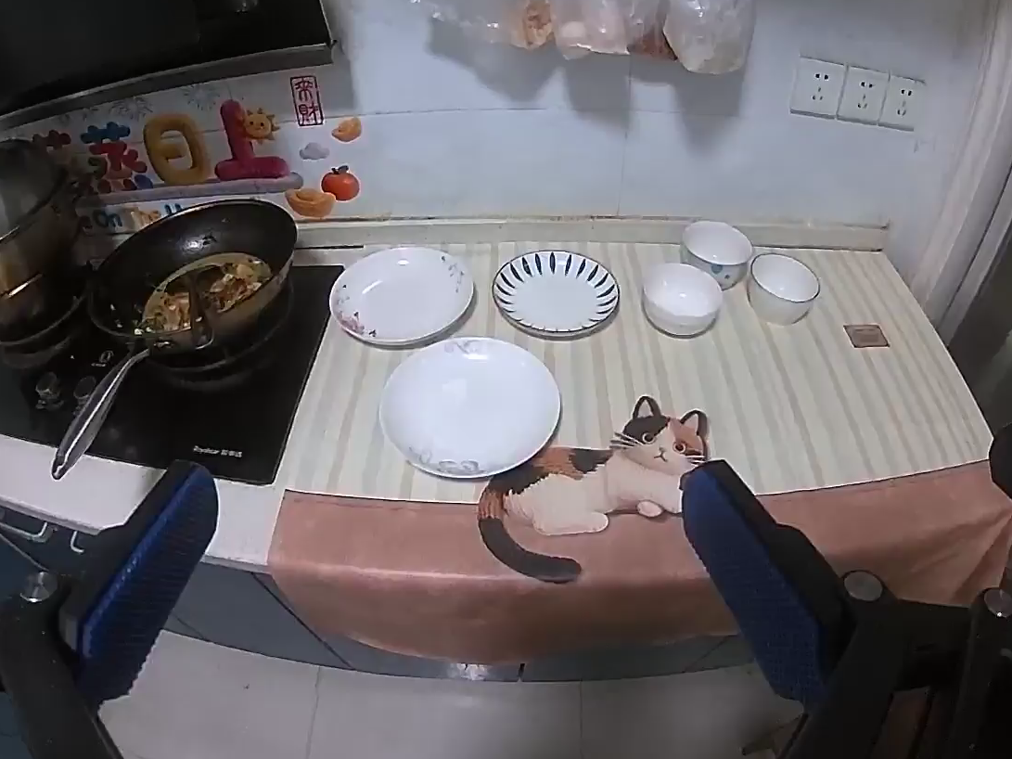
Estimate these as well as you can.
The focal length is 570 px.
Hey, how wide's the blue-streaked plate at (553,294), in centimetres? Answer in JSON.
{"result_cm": 19.1}
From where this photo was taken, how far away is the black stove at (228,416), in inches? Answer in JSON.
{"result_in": 28.4}
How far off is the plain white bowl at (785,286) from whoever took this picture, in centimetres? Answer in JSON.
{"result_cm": 80.0}
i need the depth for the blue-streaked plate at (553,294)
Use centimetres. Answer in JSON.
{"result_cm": 86.5}
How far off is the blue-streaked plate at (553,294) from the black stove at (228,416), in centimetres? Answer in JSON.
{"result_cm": 50.5}
